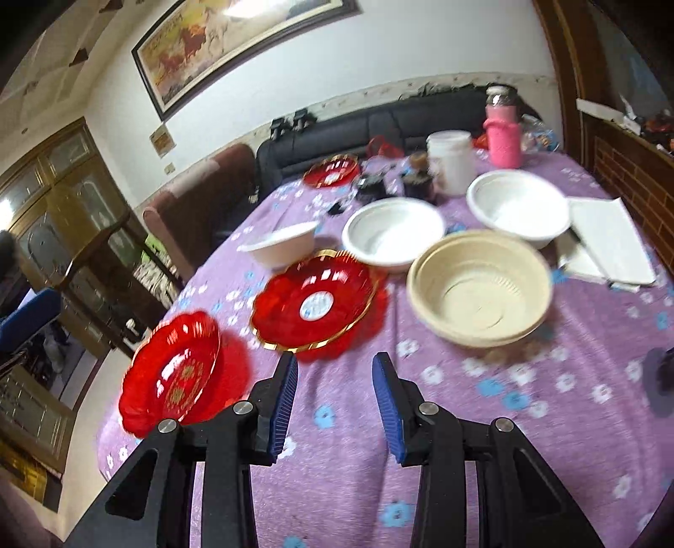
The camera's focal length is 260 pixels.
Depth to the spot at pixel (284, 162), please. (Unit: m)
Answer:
1.521 m
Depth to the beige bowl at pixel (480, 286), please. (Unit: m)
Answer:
0.260 m
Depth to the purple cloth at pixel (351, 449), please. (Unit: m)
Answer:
0.188 m
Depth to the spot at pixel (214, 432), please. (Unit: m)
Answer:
0.063 m
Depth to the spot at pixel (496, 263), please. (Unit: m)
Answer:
0.251 m
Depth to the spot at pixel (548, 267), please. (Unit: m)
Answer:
0.236 m
